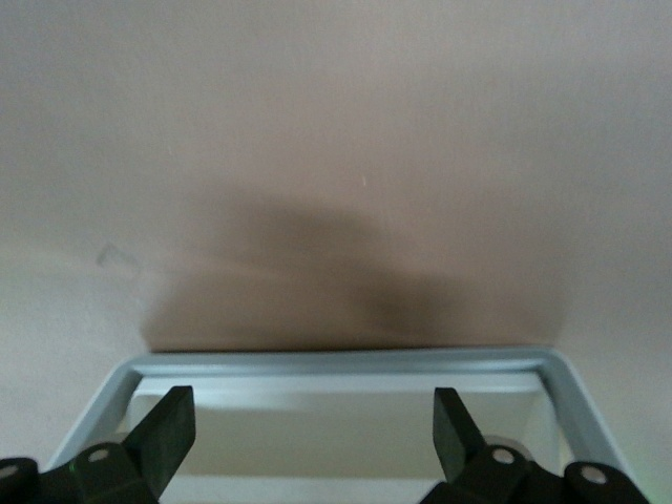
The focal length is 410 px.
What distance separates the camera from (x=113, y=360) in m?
0.290

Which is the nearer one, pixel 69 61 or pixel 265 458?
pixel 69 61

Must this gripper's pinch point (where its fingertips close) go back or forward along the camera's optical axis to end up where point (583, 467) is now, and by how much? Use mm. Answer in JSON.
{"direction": "back", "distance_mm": 66}

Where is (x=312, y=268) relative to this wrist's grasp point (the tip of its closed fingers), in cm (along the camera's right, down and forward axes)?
(-0.5, -5.6, 6.3)

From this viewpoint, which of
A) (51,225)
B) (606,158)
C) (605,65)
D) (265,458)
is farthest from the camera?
(265,458)

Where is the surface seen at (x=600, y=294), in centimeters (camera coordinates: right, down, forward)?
(14.4, 2.1, 22.3)

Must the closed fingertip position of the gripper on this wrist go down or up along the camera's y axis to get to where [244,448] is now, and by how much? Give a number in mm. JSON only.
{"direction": "down", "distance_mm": 79}

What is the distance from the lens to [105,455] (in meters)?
0.106

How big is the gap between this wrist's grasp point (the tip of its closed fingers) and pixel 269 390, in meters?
0.100

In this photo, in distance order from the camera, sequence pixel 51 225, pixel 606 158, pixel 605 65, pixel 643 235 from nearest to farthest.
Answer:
pixel 605 65, pixel 606 158, pixel 643 235, pixel 51 225

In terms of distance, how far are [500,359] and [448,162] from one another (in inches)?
5.10

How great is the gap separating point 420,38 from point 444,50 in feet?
0.036

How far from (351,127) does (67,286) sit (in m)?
0.202

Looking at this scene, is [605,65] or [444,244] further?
[444,244]

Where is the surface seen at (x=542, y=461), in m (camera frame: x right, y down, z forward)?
(0.123, 0.124, 0.244)

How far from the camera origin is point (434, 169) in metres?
0.189

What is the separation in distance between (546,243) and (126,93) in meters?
0.213

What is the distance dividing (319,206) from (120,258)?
12.4 cm

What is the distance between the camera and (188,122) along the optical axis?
0.608 feet

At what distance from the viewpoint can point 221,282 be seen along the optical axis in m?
0.239

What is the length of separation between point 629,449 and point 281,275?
291 mm

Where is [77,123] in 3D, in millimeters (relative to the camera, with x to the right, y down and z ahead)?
(-123, -63, 189)

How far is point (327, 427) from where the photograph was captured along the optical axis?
275 millimetres

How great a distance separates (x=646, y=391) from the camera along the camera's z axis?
0.264 metres

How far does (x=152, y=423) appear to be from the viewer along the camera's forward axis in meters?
0.122

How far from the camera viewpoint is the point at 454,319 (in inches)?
9.52

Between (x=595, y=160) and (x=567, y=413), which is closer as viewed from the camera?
(x=595, y=160)
